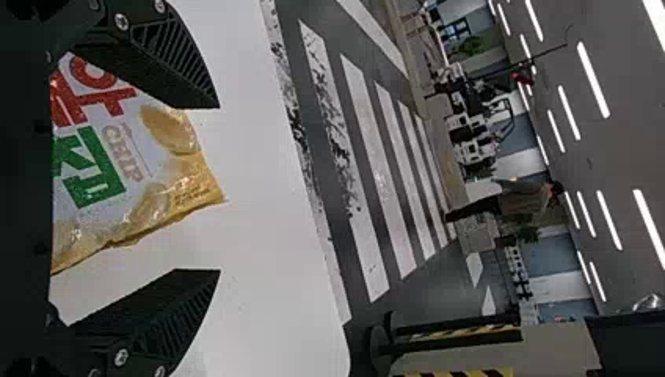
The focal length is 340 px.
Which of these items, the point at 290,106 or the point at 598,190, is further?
the point at 598,190

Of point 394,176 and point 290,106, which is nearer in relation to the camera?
point 290,106

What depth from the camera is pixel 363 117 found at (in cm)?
342.5

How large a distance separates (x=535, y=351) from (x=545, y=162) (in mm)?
13206

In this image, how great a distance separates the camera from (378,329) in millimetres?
2301

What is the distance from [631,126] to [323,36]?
13.983 feet

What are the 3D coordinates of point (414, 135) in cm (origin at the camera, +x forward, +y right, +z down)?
(539.5, 121.8, -80.9)

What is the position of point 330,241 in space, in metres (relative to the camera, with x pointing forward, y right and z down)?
(2.156, -0.049, 0.342)

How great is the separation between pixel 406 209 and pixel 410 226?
0.650 feet

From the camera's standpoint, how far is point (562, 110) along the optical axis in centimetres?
794.6

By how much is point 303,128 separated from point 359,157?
2.876 ft

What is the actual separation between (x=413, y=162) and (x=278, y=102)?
14.204ft

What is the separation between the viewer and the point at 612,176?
232.80 inches

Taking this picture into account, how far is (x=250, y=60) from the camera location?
0.588 m

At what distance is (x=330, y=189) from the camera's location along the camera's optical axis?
236.5 centimetres

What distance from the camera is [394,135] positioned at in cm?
429.1

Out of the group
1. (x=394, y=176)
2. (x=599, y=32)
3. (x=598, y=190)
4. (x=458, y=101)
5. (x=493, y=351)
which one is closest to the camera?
(x=493, y=351)

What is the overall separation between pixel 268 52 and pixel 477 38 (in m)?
15.153

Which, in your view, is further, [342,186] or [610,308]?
[610,308]

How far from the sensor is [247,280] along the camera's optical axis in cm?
43.6

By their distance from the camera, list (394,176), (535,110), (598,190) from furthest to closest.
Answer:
(535,110) → (598,190) → (394,176)

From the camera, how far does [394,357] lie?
242.6 centimetres

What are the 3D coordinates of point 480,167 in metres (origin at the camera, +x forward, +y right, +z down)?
(9.503, 3.992, -0.551)
